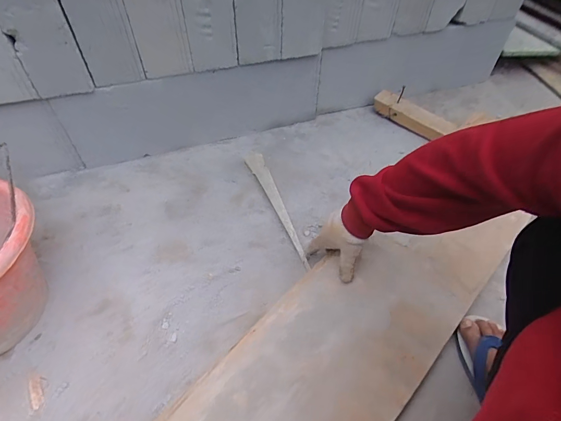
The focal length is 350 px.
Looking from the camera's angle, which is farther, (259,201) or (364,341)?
(259,201)

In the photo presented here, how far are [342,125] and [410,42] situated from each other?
0.860 ft

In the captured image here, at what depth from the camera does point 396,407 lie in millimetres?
494

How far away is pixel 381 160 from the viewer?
2.847 feet

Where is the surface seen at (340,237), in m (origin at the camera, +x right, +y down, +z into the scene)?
(0.098, 0.045, 0.575)

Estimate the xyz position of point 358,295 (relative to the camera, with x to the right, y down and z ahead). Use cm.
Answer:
(13.1, 14.3, 59.2)

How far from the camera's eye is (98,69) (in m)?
0.690

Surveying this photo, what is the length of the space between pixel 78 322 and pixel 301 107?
2.357 feet

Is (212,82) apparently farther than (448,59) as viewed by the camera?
No

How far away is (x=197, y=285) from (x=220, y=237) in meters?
0.113

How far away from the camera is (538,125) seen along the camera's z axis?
33.9 cm

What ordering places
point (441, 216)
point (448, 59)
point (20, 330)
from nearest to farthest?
point (441, 216) < point (20, 330) < point (448, 59)

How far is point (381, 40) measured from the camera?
0.854 metres

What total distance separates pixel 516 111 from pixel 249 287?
974mm

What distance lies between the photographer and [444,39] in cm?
92.1

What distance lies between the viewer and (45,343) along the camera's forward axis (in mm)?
574

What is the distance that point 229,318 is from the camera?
606 mm

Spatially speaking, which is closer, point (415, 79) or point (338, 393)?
point (338, 393)

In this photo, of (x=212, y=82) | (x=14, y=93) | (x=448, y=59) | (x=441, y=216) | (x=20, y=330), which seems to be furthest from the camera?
(x=448, y=59)

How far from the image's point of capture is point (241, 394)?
0.492m

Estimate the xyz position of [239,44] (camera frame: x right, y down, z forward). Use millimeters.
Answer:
(-87, -352, 743)

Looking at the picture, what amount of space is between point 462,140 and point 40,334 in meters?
0.692
